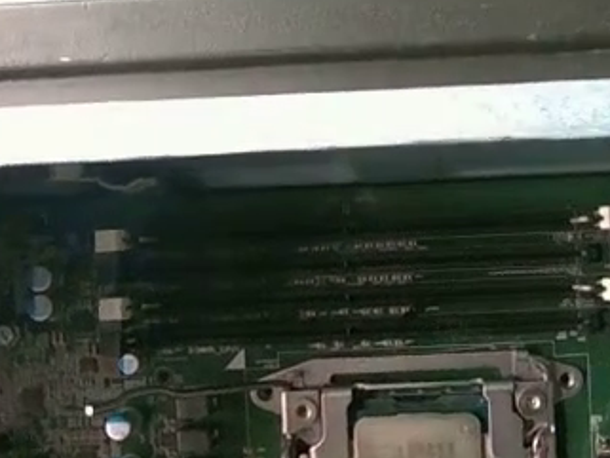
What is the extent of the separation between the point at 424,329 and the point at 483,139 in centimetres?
15.2

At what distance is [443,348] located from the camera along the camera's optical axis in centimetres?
23.0

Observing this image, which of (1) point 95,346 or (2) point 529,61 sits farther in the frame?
(1) point 95,346

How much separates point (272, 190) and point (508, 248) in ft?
0.246

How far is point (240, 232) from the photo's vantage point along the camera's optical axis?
0.240m

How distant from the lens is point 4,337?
24.8 cm

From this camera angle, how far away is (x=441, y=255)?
0.753 feet

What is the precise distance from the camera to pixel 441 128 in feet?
0.280

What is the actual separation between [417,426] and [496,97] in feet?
0.518

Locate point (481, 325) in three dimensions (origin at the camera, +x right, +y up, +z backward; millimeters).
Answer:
(55, -30, -227)

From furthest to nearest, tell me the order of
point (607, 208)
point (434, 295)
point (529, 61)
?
point (434, 295), point (607, 208), point (529, 61)

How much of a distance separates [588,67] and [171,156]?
0.161ft

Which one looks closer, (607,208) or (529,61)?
(529,61)

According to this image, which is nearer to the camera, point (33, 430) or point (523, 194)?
point (523, 194)

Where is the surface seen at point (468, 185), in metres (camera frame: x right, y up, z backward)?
(0.051, 0.013, -0.230)

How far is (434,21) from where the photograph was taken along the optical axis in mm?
84

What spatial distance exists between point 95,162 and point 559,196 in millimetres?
167

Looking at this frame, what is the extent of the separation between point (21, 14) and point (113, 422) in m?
0.169

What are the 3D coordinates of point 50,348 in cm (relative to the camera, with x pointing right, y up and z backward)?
(-8.0, -3.8, -24.8)

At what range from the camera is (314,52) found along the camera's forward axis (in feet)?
0.282

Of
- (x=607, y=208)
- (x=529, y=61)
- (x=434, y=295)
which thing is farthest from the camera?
(x=434, y=295)

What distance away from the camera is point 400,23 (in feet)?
0.277

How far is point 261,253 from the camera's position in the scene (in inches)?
9.40
